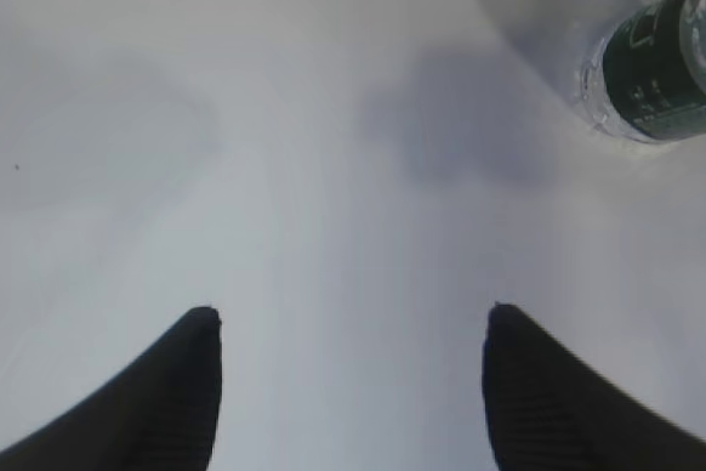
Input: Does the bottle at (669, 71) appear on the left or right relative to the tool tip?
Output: right
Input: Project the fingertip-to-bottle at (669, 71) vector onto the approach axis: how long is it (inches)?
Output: about 4.5 inches
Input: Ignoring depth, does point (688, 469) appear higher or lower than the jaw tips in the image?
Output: lower
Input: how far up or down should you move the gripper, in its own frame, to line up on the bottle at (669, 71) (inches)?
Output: up: 1.4 inches
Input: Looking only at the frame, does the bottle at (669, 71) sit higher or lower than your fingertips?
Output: higher
